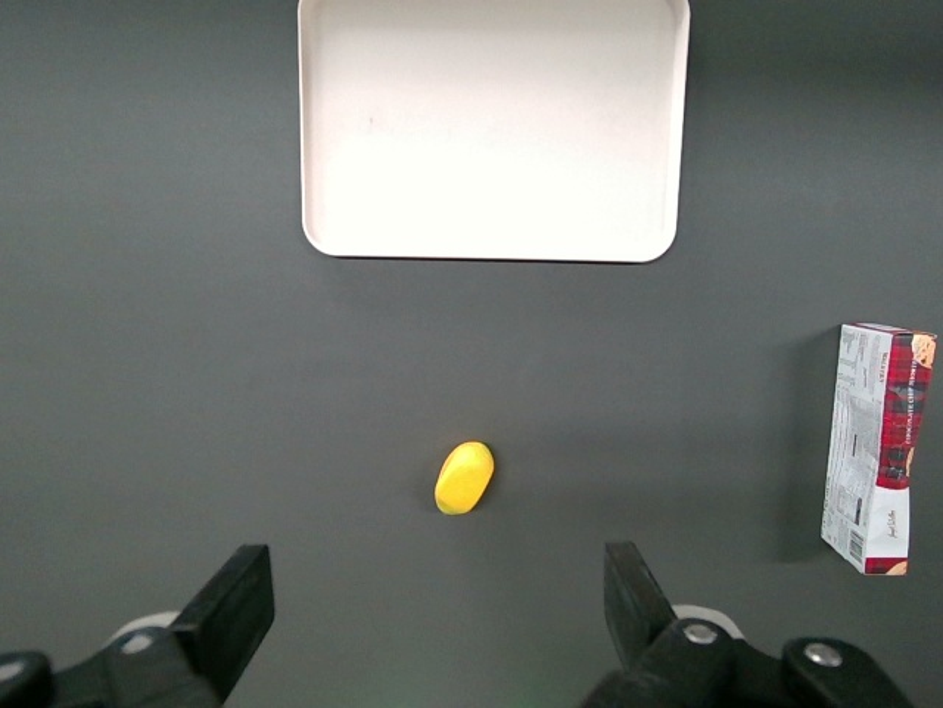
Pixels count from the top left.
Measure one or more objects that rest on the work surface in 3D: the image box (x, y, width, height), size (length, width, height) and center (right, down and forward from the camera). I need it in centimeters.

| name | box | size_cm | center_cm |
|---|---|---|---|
| red white cookie box | [821, 323, 116, 252] | [23.3, 4.3, 8.9] | [39.4, 8.9, 56.0] |
| yellow mango | [435, 441, 60, 74] | [8.0, 4.8, 4.3] | [-0.9, 12.9, 60.6] |

